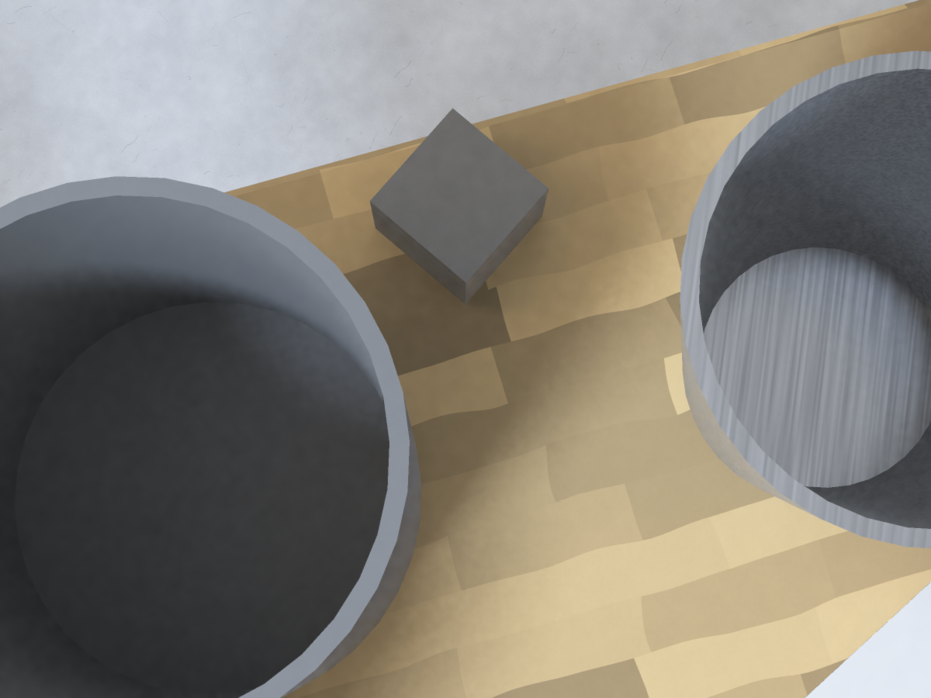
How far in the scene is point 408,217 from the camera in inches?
13.23

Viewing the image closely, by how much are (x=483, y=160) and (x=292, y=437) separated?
0.225 ft

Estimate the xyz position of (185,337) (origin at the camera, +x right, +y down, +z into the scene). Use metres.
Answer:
(-0.058, -0.002, 0.353)

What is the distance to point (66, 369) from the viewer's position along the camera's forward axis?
352mm

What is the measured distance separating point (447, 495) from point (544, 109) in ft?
0.278

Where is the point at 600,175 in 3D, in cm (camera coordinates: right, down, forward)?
(2.9, -3.7, 36.3)

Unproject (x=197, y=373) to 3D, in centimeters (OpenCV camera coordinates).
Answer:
(-5.5, 0.5, 35.2)

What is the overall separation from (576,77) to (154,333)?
762mm

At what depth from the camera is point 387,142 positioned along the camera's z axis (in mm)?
1077

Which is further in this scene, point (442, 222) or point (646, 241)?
point (646, 241)

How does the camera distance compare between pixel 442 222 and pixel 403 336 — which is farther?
pixel 403 336

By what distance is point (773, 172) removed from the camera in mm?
301

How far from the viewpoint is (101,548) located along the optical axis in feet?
1.138

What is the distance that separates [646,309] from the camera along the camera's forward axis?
1.178 feet

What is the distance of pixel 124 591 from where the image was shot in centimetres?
34.6

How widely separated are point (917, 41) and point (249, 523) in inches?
6.87

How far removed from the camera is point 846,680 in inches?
13.70

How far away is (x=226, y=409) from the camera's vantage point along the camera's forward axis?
1.153 ft

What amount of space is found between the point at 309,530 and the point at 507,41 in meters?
0.777

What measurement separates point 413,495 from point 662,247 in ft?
0.328
